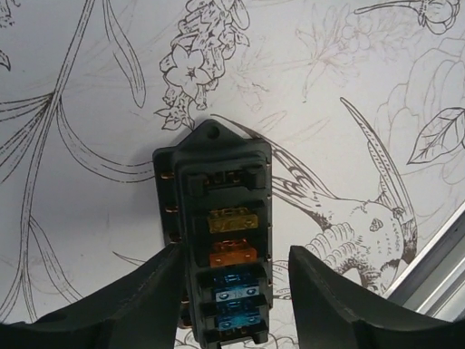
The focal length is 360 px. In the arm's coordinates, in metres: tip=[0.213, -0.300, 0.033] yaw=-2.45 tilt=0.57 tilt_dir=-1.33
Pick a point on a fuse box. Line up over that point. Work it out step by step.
Fuse box: pixel (212, 178)
Going straight down, the gripper lands at: (224, 251)
Gap right in the picture ~ -0.004 m
Gap up in the picture ~ 0.032 m
Picture right, in the arm's axes = (cos(yaw), sin(yaw)) = (cos(-2.45), sin(-2.45)) = (-0.770, -0.638)
Picture up, in the arm's axes = (-sin(yaw), cos(yaw)) = (0.638, -0.770)
Move = gap right * picture right + gap up * picture up = -0.004 * (-0.770, -0.638) + 0.032 * (0.638, -0.770) = (0.023, -0.022) m
Target = tip + move = (0.213, -0.300) + (0.023, -0.022) = (0.236, -0.322) m
Length of the move = sqrt(0.023**2 + (-0.022)**2) = 0.032 m
Lined up already (within 0.02 m)? 0.032 >= 0.02, so no
